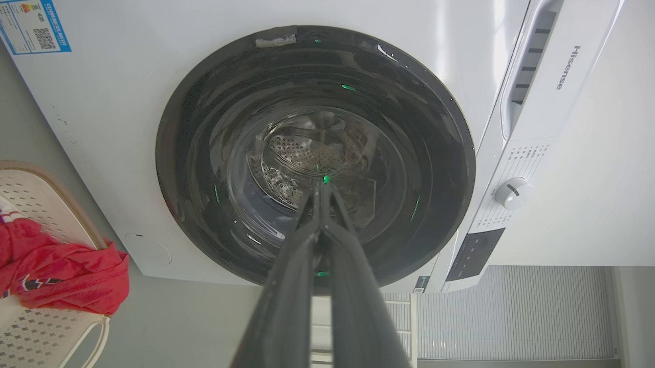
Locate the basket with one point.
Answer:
[36,200]

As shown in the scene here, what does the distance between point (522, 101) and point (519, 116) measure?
0.91 inches

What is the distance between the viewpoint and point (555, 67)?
1.067ft

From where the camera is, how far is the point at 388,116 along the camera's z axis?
347mm

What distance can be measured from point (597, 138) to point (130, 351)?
1.084 metres

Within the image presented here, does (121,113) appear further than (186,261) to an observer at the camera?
No

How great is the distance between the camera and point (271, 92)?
0.335 metres

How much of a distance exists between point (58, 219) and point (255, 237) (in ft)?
0.966

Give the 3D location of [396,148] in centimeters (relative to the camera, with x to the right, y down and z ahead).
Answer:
(10.4, -4.2, 37.9)

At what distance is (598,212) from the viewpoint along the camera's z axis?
1.667ft

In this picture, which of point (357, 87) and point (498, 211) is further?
point (498, 211)

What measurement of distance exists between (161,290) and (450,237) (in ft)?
2.475

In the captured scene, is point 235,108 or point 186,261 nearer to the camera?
point 235,108

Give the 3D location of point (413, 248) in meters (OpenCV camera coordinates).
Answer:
(0.157, 0.133, 0.456)

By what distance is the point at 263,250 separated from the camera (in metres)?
0.495

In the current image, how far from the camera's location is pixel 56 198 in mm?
324

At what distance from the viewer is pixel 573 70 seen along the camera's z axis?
1.072 feet

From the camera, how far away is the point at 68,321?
0.382m
